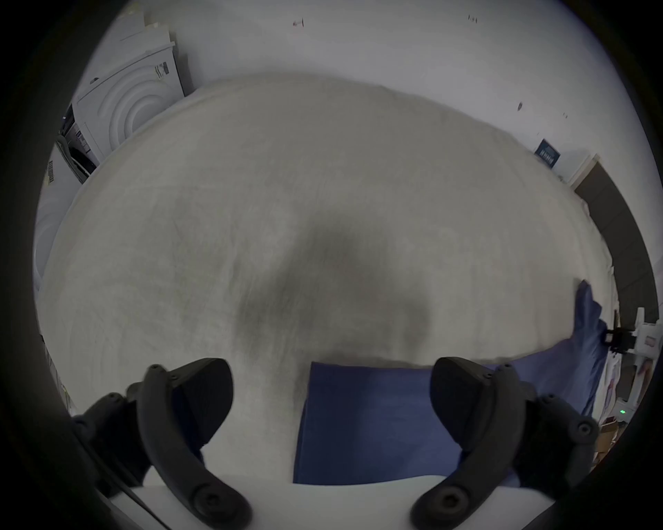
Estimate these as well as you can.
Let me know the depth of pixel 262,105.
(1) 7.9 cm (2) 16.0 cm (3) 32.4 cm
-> 3
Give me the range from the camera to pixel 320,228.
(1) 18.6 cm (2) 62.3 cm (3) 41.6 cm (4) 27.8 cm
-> 1
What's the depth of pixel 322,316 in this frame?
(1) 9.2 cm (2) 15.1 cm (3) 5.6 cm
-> 2
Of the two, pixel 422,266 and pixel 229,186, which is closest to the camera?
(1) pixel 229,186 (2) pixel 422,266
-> 2
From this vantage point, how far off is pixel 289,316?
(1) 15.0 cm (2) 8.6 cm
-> 1
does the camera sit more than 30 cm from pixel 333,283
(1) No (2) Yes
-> 1
